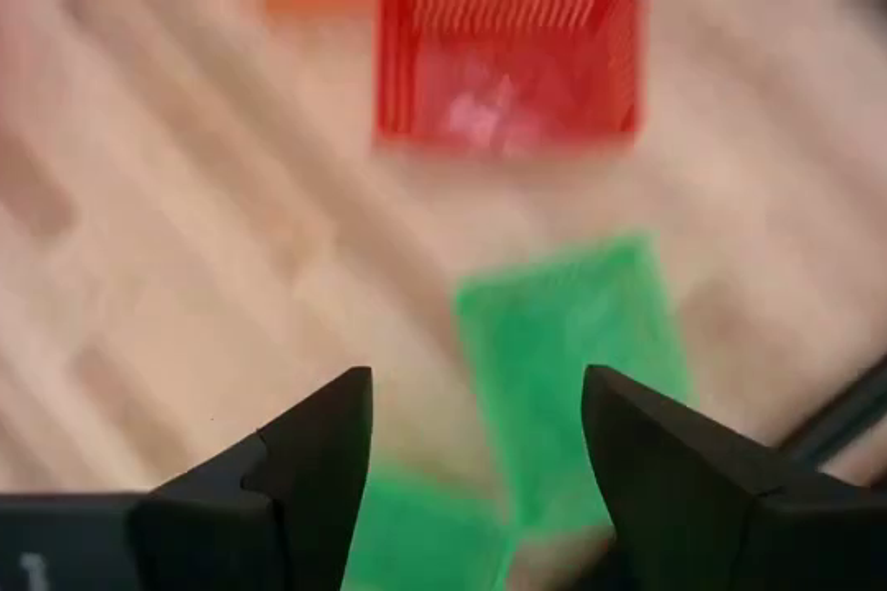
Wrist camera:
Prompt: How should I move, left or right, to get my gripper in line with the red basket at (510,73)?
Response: right

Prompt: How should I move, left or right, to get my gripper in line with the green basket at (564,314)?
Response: right

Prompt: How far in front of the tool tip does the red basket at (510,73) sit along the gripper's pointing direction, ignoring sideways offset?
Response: 11.6 in

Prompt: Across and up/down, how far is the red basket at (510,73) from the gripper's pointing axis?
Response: right: 1.8 in; up: 2.9 in

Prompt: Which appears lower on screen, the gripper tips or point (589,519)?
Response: point (589,519)

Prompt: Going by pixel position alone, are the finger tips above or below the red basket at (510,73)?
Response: below

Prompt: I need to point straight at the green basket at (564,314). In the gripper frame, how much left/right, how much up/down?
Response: right: 3.1 in; down: 3.0 in

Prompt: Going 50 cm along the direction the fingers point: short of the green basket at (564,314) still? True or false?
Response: false

